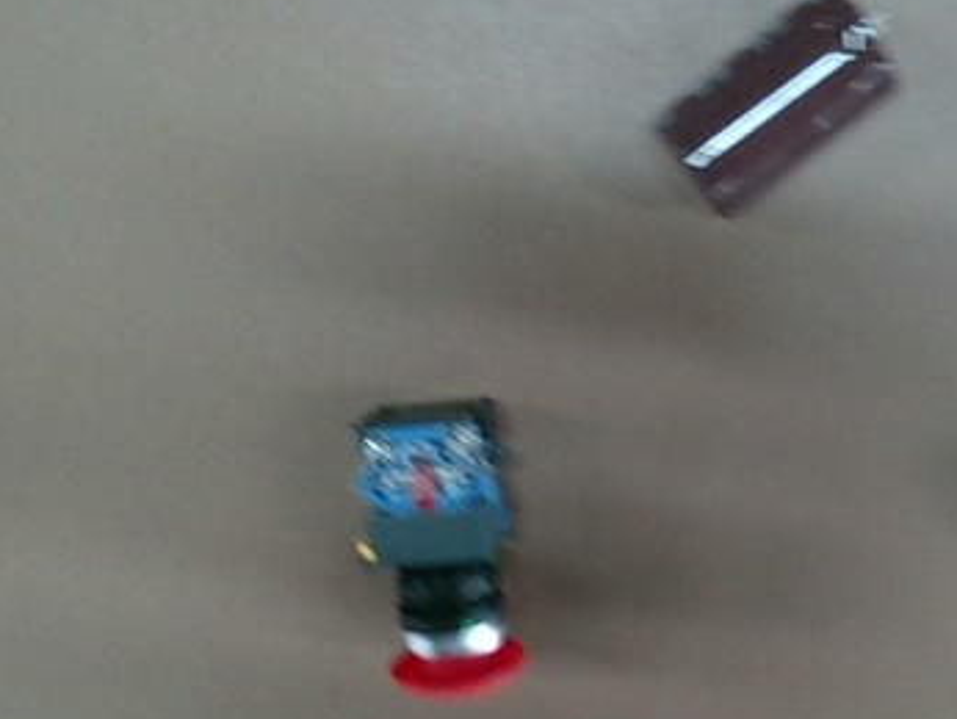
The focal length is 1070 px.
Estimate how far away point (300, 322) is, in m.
0.29
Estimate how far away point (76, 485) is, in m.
0.31
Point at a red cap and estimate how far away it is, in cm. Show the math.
Position in the image: (430, 676)
Opposite edges: (398, 680), (524, 663)
Size in the image = sqrt((524 - 398)^2 + (680 - 663)^2) = 127 px
Actual size ≈ 3.5 cm
Depth = focal length * actual size / size in the image = 1070 * 3.5 / 127 = 29.5 cm
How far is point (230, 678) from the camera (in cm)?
33.3
